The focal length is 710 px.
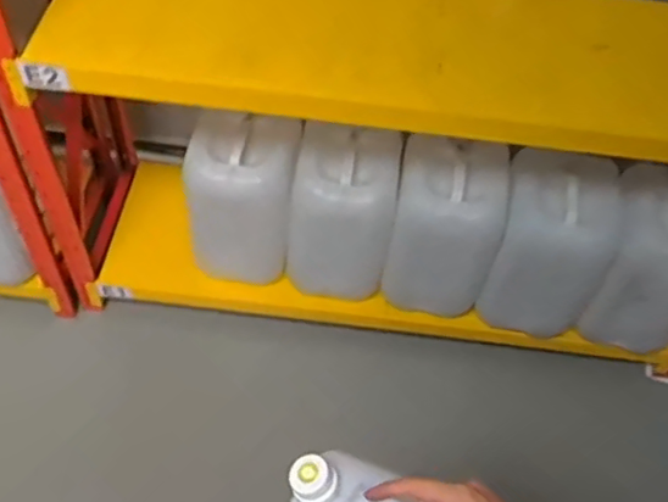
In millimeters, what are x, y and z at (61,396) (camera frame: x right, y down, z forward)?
(-793, 424, 2075)

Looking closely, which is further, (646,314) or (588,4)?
(646,314)

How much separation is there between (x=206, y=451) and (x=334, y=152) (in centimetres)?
112.4

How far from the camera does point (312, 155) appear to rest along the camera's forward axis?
57.57 inches

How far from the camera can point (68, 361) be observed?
2074mm

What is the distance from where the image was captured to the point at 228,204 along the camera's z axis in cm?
148.1

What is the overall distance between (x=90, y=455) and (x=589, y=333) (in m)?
1.443

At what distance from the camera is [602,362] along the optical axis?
70.92 inches

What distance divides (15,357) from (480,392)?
133.3 centimetres

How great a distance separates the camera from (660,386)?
1.831 metres

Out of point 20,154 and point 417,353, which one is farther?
point 417,353

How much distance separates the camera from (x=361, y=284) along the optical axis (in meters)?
1.664

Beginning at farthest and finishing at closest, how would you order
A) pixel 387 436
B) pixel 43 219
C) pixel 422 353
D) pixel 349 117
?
pixel 387 436, pixel 422 353, pixel 43 219, pixel 349 117

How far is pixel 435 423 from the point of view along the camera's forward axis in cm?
200.9

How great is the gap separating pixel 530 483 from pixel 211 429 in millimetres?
947

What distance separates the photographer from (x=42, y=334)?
2065mm

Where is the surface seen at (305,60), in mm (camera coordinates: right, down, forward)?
(-49, -323, 1207)

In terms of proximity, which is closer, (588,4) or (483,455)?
(588,4)

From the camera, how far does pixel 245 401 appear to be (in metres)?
2.109

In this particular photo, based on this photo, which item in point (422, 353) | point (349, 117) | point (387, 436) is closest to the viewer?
point (349, 117)

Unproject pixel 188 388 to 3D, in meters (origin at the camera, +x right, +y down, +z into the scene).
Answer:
(-0.427, 0.402, 2.089)

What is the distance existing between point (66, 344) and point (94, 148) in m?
0.611

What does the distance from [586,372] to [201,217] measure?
105.3 cm
